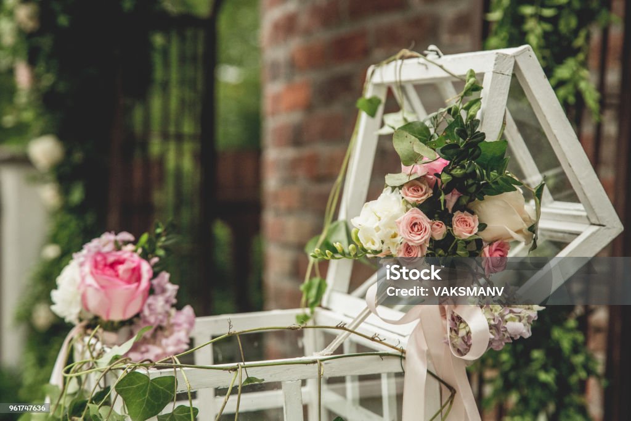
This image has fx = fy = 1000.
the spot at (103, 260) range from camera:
115.3 cm
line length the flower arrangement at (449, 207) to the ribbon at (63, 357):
48.7 cm
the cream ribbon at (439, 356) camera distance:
101.2 cm
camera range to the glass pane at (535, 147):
113.0 cm
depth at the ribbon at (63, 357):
115.4 cm
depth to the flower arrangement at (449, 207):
98.7 cm
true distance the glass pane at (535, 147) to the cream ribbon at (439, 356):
27.7 cm
